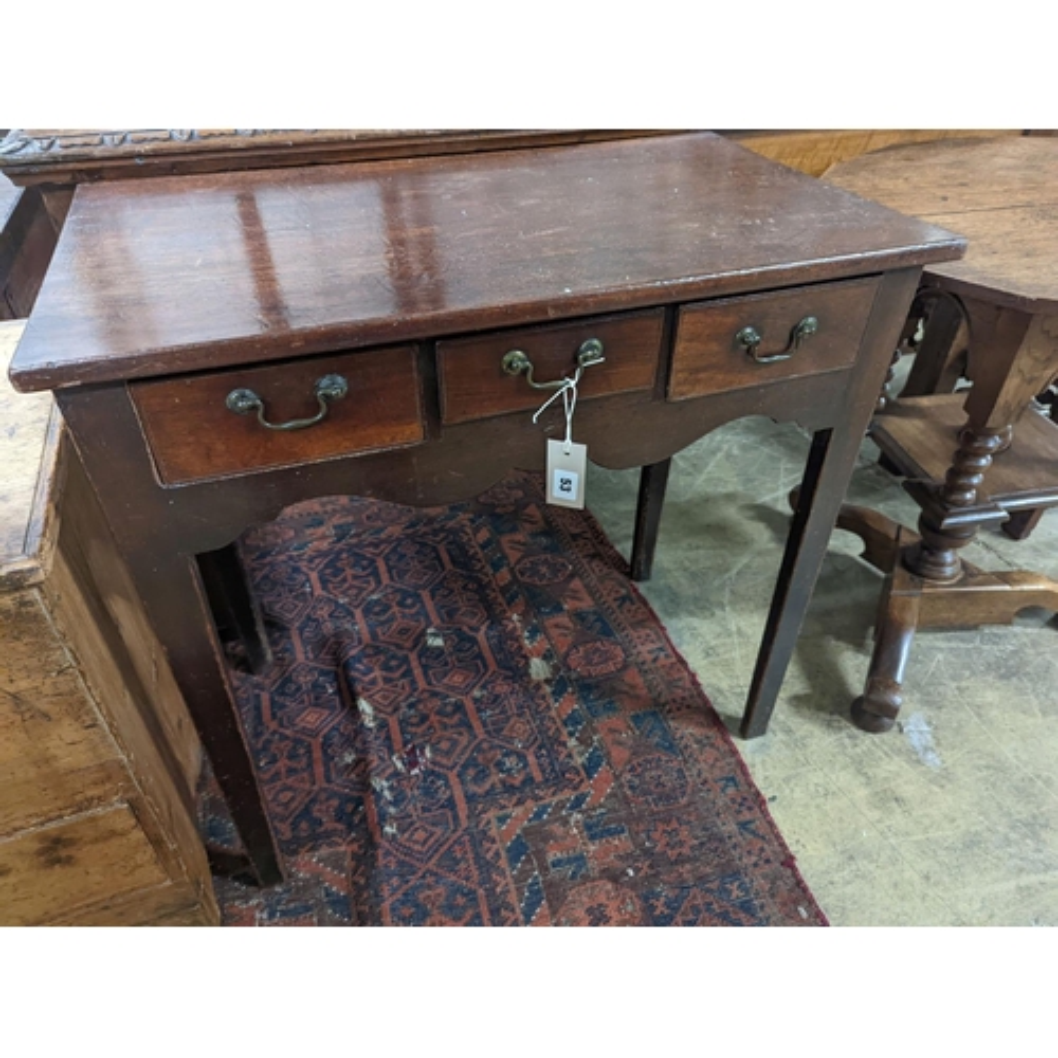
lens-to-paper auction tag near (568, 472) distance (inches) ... 37.3
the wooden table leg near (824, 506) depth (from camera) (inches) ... 43.9
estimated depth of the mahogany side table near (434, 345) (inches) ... 33.7
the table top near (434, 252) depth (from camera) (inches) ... 36.4
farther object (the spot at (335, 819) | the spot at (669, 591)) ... spot at (669, 591)
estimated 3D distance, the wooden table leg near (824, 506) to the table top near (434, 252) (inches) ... 18.6
